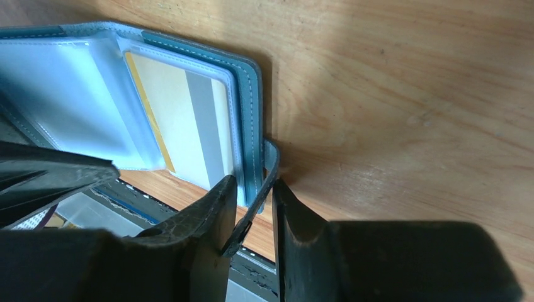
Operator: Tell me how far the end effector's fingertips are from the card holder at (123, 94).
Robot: Approximately 8.2 centimetres.
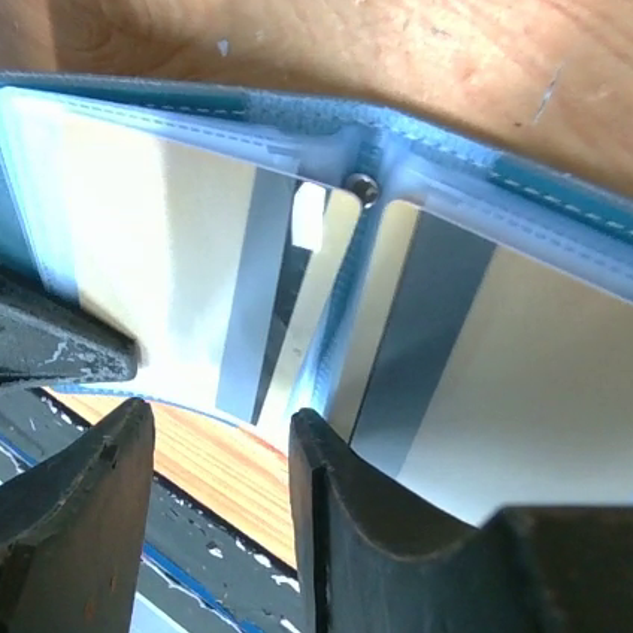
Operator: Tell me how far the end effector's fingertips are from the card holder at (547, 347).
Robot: Approximately 7.3 centimetres.
